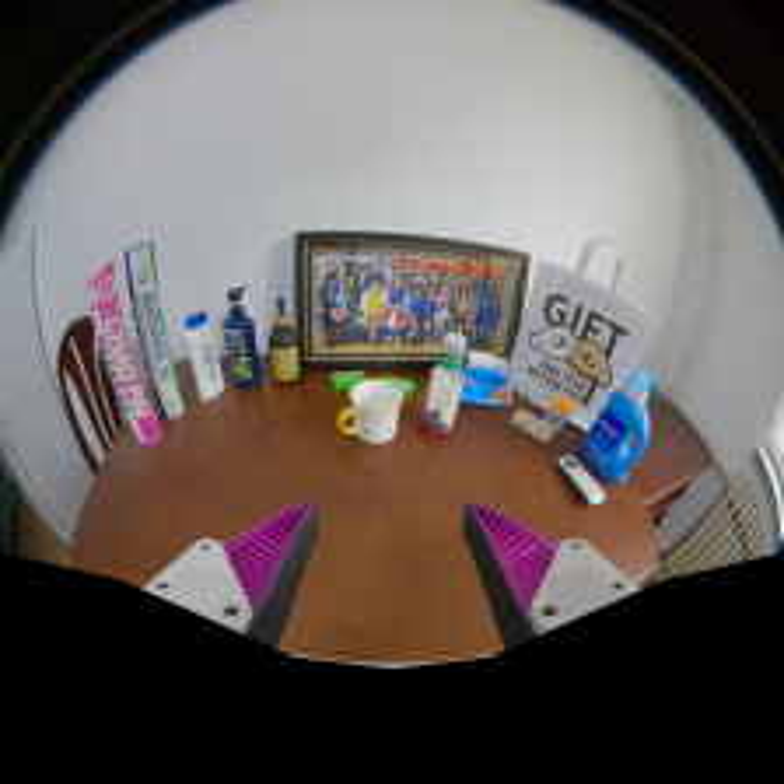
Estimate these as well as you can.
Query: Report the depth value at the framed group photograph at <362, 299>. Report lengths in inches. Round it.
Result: Around 28 inches.
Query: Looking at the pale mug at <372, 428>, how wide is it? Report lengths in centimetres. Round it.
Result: Around 9 centimetres.
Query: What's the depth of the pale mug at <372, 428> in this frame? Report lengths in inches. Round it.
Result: Around 22 inches.
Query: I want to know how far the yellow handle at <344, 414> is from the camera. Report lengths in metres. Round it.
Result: Around 0.53 metres.
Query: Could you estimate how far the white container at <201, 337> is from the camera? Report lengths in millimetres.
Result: Around 549 millimetres.
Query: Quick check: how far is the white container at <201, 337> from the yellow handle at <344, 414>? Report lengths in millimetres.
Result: Around 357 millimetres.
